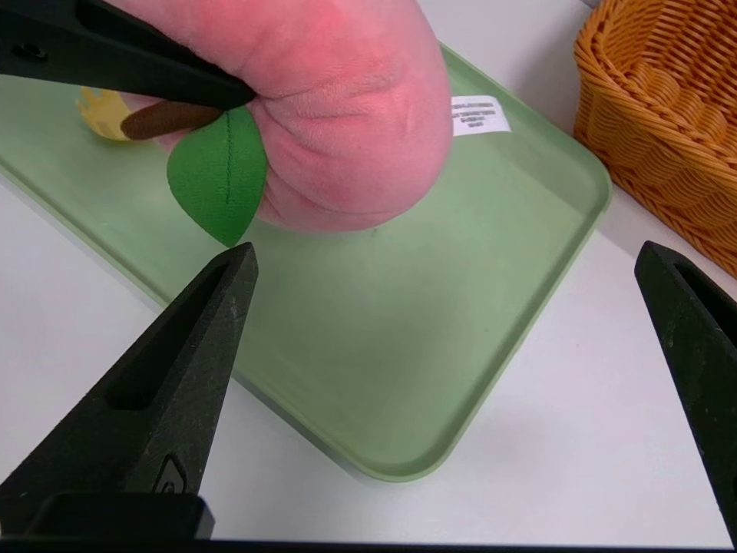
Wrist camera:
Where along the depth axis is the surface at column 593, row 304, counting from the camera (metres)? 0.311 metres.
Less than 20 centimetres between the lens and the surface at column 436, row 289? No.
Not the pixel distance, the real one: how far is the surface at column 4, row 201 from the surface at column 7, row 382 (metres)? 0.102 metres.
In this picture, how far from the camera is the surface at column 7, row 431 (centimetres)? 24.0 centimetres.
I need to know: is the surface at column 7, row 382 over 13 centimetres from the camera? Yes.
